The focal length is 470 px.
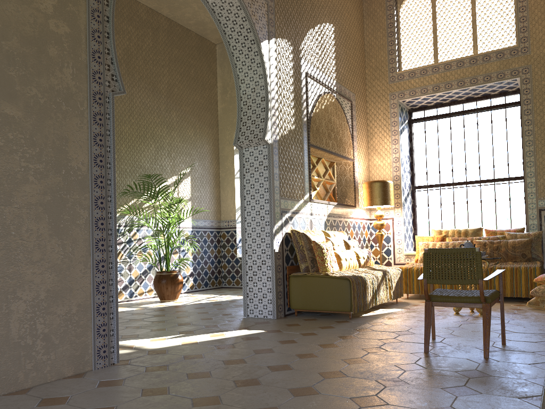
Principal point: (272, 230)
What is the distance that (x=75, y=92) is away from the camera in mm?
5076

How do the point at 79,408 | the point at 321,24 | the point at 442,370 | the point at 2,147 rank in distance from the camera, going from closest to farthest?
1. the point at 79,408
2. the point at 2,147
3. the point at 442,370
4. the point at 321,24

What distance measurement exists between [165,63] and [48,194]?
9.80 m

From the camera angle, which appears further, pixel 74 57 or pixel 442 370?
pixel 74 57

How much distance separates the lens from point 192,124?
565 inches

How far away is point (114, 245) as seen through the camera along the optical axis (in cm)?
537

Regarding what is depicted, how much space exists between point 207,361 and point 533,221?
338 inches

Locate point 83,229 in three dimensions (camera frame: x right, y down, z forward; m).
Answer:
(-2.04, -0.01, 5.08)

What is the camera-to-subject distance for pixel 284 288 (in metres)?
8.61

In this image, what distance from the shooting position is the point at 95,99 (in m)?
5.27

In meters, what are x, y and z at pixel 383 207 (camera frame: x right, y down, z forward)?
(2.93, -0.60, 12.43)

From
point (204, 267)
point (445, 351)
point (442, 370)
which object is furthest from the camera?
point (204, 267)

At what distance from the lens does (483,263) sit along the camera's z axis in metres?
10.2

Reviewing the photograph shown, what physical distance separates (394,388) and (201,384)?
1.77 m

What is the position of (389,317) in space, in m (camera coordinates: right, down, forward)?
(2.01, 1.49, 8.11)

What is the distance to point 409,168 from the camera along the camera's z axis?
12.9 metres

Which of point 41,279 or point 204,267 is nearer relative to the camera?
point 41,279

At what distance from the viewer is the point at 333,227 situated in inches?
416

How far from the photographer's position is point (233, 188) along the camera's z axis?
15030 mm

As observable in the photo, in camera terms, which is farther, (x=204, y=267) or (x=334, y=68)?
(x=204, y=267)

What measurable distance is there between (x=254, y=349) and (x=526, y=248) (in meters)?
7.02

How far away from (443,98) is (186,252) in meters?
8.21

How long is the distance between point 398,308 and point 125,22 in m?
9.85
